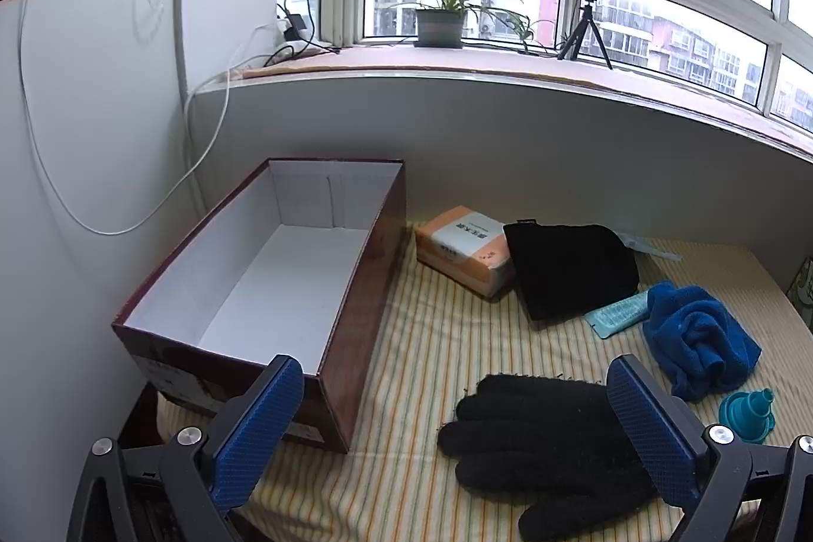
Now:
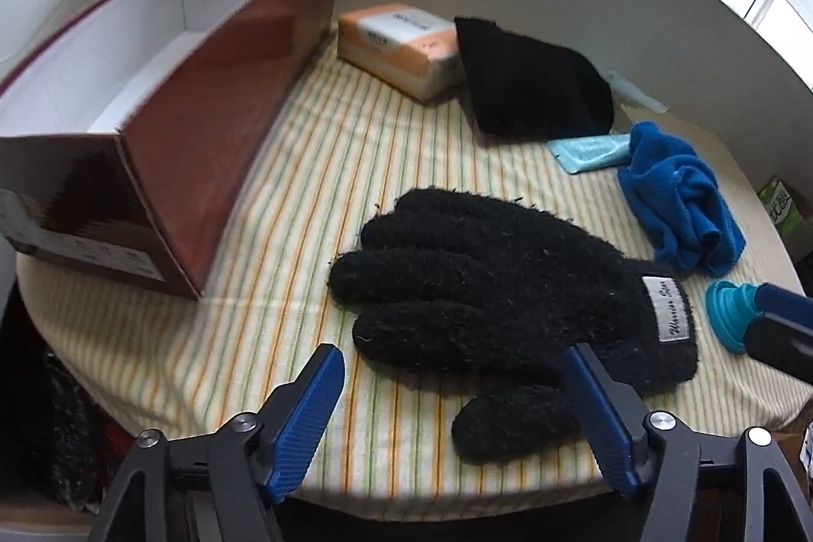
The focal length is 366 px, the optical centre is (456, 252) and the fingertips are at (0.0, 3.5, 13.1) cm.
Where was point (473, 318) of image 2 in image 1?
[530, 459]
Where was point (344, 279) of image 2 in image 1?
[448, 441]
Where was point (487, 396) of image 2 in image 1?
[540, 504]
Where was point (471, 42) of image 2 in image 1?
[518, 249]
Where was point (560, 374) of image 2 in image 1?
[588, 488]
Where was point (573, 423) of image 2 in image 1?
[600, 516]
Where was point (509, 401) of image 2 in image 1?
[554, 506]
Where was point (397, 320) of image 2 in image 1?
[483, 464]
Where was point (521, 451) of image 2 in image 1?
[564, 536]
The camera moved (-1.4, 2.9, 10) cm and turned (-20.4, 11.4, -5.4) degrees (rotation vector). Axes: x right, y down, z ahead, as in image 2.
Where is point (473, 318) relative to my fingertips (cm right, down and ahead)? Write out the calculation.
In image 1: (530, 459)
Lens distortion: too large to triangulate
Depth by eye ≈ 14.4 cm
Right of the camera = (x − centre x) × depth / focal length = (473 − 456) × 14.4 / 366 = 0.7 cm
Down from the camera = (y − centre y) × depth / focal length = (318 − 252) × 14.4 / 366 = 2.6 cm
Offset = (right, down, depth) − fingertips = (0.7, 2.6, 14.4) − (0.0, 3.5, 13.1) = (0.7, -0.9, 1.3) cm
Between the fingers? no
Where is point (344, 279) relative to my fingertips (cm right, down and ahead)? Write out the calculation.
In image 1: (448, 441)
Lens distortion: noticeable, but triangulation still works here
With the camera's turn undone = (448, 441) rotated by (20.4, -11.4, 5.4) degrees = (367, 294)
Disparity in x = 367 − 344 = 23 px
Pixels from centre = 367 − 456 = -89 px
Depth = (focal length × move right − pixels from centre × move ahead) / disparity = (366 × (-1.4) − (-89) × 10) / 23 = (-512.4 − (-890)) / 23 = 377.6 / 23 = 16.4 cm
Right of the camera ≈ -5.2 cm
Down from the camera ≈ 1.2 cm
Offset = (right, down, depth) − fingertips = (-5.2, 1.2, 16.4) − (0.0, 3.5, 13.1) = (-5.2, -2.3, 3.3) cm
Between the fingers? no
